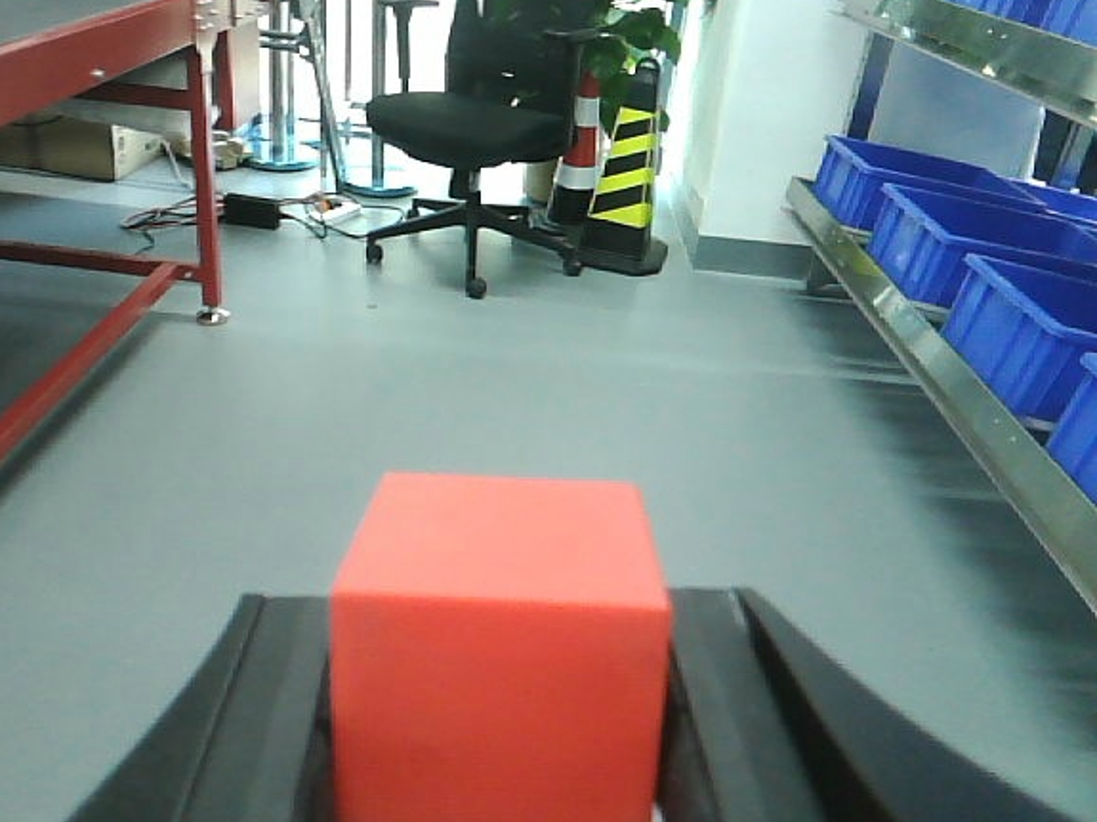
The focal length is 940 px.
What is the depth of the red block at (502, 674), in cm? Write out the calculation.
True size ~ 3.2 cm
Endpoints: (332, 664), (665, 685)
Size in pixels = sqrt((665 - 332)**2 + (685 - 664)**2) = 334 px
Depth = focal length * true size / size in pixels = 940 * 3.2 / 334 = 9.0 cm
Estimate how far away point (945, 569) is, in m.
1.763
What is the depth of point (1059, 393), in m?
1.488
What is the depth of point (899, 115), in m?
2.706
